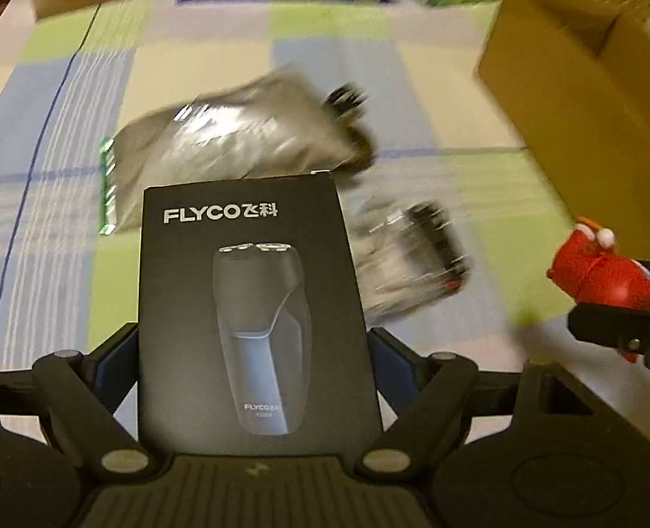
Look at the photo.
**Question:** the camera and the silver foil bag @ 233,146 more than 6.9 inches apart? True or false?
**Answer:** true

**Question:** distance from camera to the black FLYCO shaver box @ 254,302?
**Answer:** roughly 5.3 inches

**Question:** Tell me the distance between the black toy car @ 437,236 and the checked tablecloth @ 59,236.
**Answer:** roughly 10.8 inches

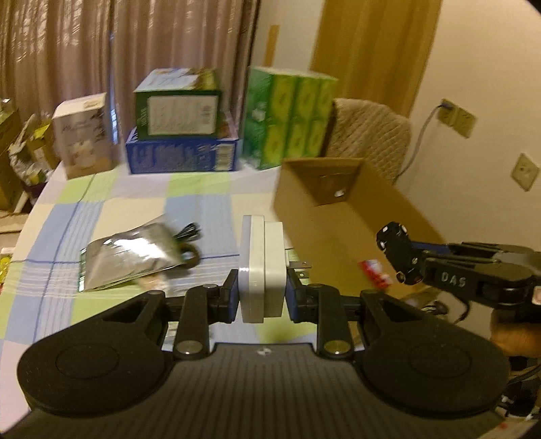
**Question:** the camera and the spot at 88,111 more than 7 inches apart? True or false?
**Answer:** true

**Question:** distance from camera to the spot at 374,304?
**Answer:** roughly 3.2 inches

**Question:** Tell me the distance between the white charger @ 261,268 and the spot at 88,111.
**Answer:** roughly 22.6 inches

